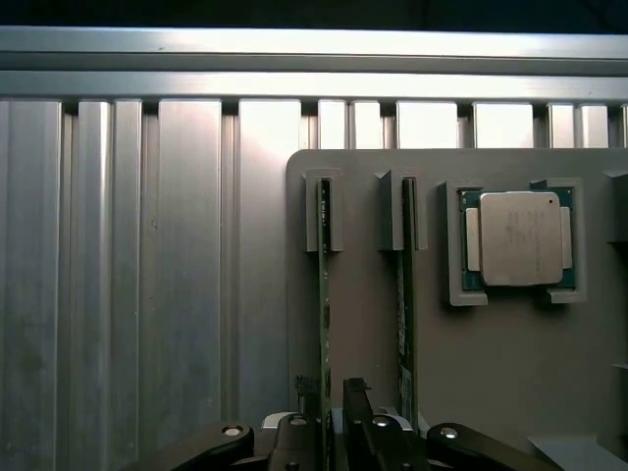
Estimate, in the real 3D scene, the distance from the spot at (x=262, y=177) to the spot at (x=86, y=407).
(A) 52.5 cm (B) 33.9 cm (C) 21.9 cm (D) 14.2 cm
(D)
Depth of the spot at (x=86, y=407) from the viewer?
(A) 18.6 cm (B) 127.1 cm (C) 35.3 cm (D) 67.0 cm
(A)
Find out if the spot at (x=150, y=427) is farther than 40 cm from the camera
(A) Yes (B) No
(B)
